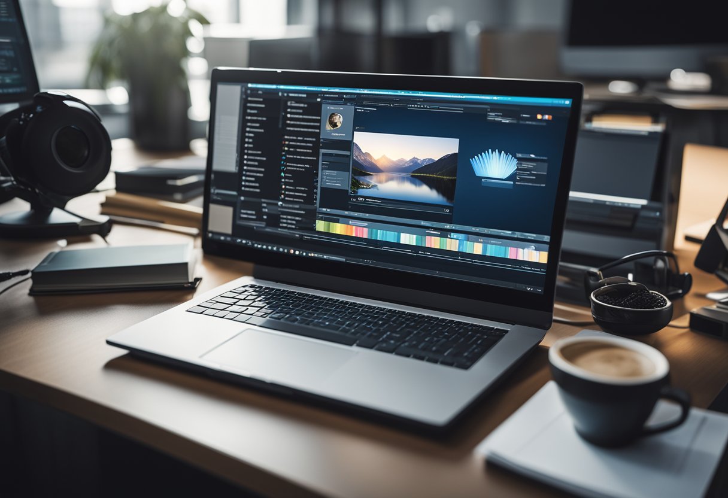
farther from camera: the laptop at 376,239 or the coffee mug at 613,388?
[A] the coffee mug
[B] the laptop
[B] the laptop
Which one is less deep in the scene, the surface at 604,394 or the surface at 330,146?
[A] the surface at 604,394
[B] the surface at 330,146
[A] the surface at 604,394
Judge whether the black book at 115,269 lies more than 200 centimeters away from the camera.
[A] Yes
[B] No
[B] No
